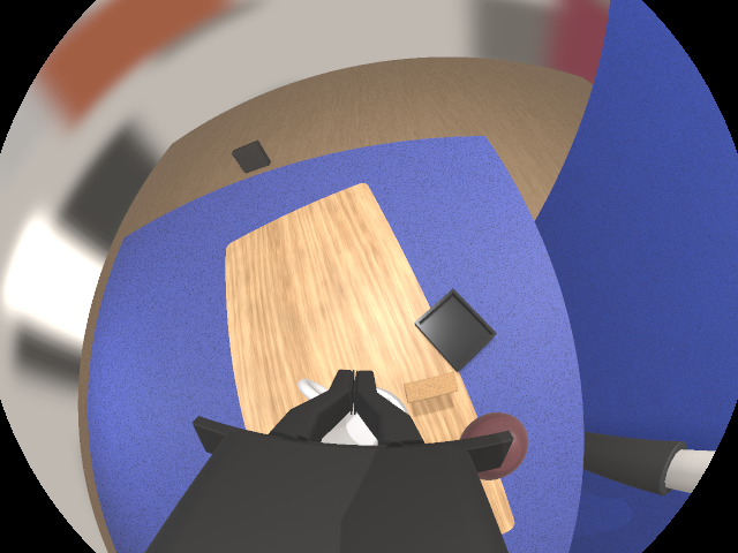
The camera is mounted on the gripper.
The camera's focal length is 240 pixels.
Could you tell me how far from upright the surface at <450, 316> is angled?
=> 90°
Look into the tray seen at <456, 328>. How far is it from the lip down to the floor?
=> 0.008 meters
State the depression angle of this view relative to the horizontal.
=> 62°
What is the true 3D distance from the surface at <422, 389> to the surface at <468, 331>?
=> 0.100 meters
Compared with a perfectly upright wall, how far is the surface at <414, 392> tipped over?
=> 90°
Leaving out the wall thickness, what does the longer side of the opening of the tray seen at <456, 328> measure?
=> 0.064 meters
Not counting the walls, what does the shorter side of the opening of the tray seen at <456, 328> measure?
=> 0.051 meters
